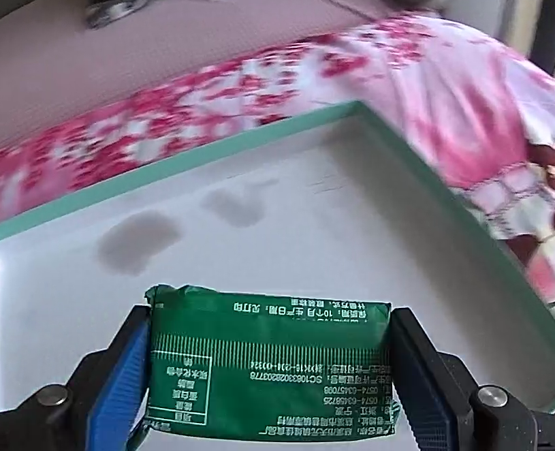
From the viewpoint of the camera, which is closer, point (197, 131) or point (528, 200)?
point (528, 200)

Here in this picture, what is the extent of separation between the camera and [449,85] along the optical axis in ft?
1.095

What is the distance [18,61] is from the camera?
45.7 centimetres

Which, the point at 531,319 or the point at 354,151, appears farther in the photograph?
the point at 354,151

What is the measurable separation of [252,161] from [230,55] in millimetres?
180

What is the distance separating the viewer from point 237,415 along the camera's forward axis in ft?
0.316

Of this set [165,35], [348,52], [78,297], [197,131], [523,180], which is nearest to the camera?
[78,297]

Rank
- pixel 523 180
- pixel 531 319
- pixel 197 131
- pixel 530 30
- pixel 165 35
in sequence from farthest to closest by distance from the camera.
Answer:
pixel 530 30 > pixel 165 35 > pixel 197 131 > pixel 523 180 > pixel 531 319

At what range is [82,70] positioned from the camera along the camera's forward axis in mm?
417

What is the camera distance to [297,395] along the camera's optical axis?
99mm

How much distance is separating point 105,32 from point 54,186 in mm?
259

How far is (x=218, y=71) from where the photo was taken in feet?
1.264

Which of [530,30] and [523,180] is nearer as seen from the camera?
[523,180]

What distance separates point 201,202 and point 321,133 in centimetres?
9.7

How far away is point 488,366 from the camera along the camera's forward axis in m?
0.185

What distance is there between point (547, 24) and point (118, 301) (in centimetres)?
111.8

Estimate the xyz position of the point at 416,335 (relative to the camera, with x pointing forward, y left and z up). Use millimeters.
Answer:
(98, -34, -27)

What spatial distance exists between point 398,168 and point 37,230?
0.248 metres

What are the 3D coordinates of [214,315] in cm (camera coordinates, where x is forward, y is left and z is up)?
(10.6, 1.6, -2.3)

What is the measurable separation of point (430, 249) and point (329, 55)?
231 mm

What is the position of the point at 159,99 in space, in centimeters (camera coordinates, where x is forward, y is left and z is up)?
(36.5, 10.9, 11.6)

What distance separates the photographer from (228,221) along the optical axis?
26.4cm

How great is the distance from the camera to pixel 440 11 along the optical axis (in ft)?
1.574
